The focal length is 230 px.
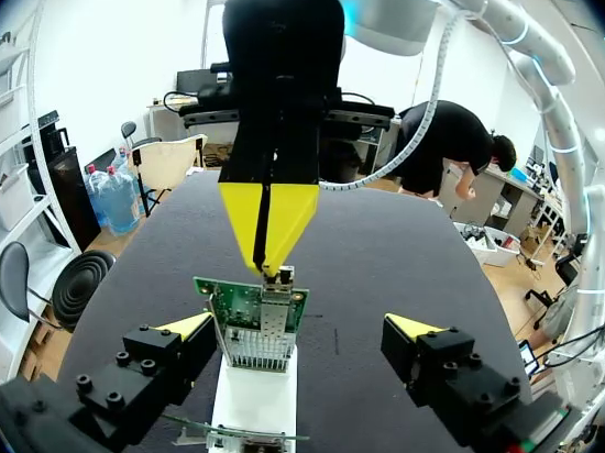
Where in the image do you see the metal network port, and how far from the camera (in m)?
[275,311], 0.127 m

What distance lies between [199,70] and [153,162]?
6.462 ft

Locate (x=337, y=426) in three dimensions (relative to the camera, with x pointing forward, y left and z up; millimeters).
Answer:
(164, -36, -197)

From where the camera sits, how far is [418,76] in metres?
2.145

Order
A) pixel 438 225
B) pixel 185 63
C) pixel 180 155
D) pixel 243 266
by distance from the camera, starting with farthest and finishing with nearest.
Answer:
pixel 185 63, pixel 180 155, pixel 438 225, pixel 243 266

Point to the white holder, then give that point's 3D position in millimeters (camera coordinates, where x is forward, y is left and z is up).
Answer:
(257,397), at (171, 41, -161)

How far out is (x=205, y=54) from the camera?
2.192m

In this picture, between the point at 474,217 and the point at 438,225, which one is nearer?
the point at 438,225

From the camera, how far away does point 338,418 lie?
171 mm

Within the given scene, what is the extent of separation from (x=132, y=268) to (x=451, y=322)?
49.1cm

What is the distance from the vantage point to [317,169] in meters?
0.102

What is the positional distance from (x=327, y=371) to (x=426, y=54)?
10.757ft

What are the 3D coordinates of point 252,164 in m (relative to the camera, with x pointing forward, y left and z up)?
(0.104, 0.023, 0.029)

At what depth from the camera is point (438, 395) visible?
0.170 ft

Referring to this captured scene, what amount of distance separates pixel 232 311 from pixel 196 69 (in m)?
3.120

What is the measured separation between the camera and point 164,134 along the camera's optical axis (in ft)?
7.613

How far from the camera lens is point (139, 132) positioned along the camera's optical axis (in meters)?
1.967

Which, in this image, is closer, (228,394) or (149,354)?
(149,354)

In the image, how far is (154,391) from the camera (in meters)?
0.047
